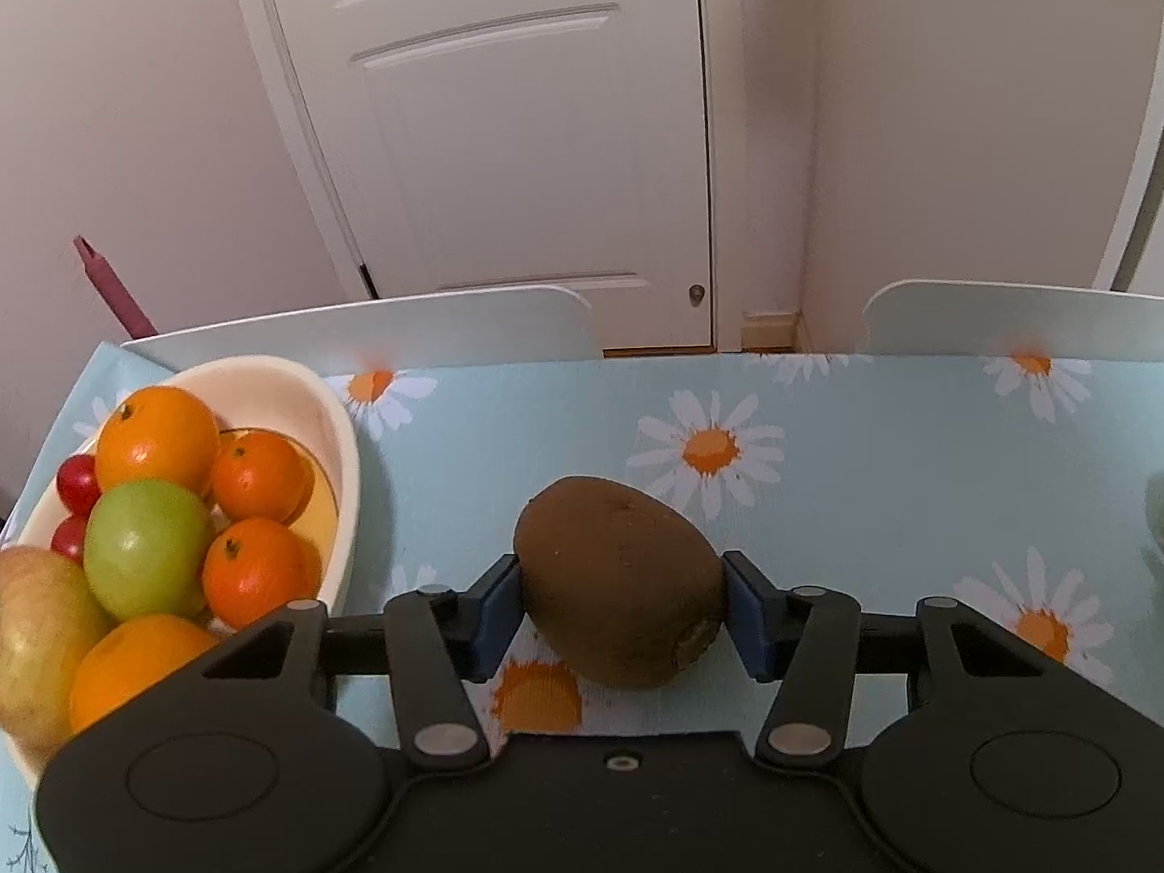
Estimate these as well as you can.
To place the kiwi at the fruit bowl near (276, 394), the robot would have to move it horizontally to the left in the image.
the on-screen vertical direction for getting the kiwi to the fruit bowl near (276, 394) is up
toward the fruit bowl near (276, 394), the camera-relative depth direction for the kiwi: farther
